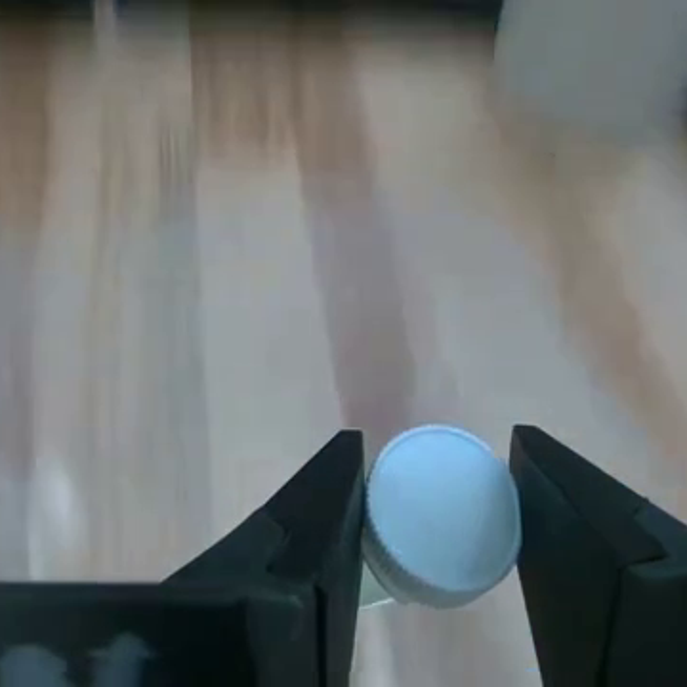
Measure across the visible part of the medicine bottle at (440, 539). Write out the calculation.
True size ~ 2.7 cm
Opposite edges: (440, 424), (440, 607)
Size in the image = 607 - 424 = 183 px
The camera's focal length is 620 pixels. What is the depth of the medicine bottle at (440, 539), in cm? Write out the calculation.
Distance from the camera = focal length * true size / size in the image = 620 * 2.7 / 183 = 9.1 cm
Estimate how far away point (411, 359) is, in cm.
23.1
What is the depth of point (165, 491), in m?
0.187
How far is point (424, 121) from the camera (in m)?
0.318
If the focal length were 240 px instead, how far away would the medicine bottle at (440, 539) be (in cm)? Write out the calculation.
Distance from the camera = focal length * true size / size in the image = 240 * 2.7 / 183 = 3.5 cm
